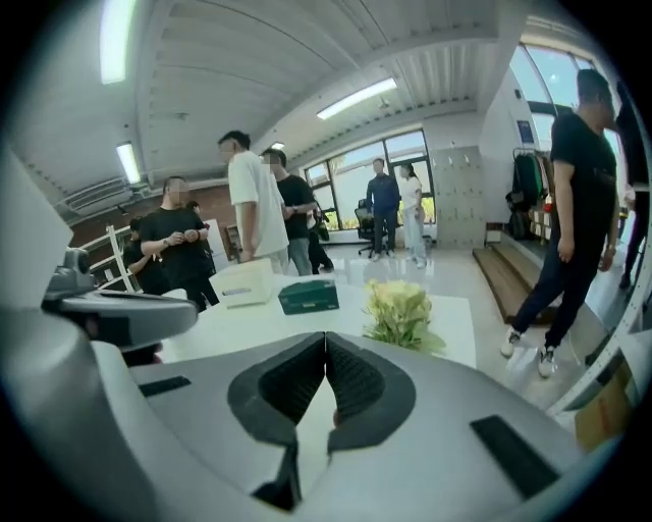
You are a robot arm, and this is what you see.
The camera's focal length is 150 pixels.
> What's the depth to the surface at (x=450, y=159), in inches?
The camera is 73.3in from the surface at (x=450, y=159).
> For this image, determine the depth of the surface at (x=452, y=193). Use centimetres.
About 205.3cm.
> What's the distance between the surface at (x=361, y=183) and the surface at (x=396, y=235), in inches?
That's roughly 62.8in.
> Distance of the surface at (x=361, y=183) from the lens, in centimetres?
It's about 356.1cm away.
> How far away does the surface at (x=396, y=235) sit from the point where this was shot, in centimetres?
Its depth is about 308.3cm.
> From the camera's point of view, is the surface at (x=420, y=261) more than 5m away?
no
